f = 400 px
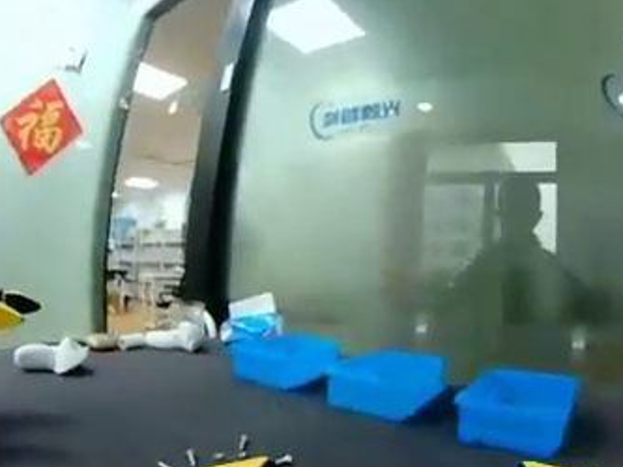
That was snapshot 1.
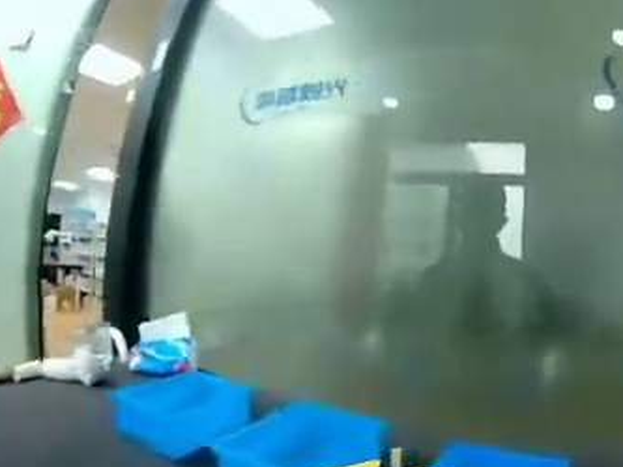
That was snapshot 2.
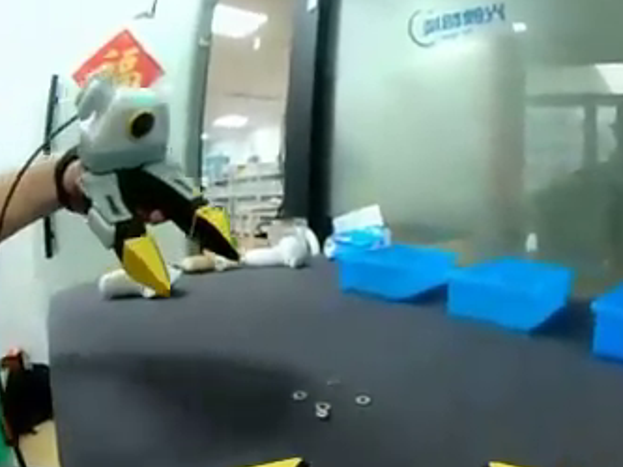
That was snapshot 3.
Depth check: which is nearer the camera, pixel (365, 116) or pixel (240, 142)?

Pixel (365, 116)

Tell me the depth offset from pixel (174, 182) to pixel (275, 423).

-4.1 inches

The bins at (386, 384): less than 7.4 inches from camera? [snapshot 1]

Nope

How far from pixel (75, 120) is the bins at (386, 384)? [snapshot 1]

73.7 inches

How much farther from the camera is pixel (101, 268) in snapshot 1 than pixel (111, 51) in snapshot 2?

11.6 inches

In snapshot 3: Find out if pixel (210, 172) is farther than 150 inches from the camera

Nope

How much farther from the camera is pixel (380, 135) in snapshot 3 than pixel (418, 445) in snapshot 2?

18.3 inches

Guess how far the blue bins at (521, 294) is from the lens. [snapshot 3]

14.4 inches

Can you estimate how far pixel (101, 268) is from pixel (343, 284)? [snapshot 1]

55.7 inches

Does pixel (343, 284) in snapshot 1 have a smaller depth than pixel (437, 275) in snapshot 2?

Nope

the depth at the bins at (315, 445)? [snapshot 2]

14.7 inches

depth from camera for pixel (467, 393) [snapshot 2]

18.6 inches

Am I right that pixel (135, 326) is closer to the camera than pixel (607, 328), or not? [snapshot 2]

Nope

